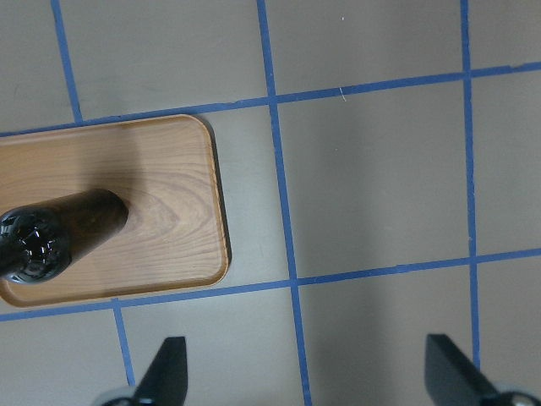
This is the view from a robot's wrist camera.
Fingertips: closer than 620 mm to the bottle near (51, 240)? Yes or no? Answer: yes
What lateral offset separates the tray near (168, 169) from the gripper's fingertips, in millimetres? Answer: left 144 mm
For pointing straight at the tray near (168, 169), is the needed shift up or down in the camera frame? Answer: up
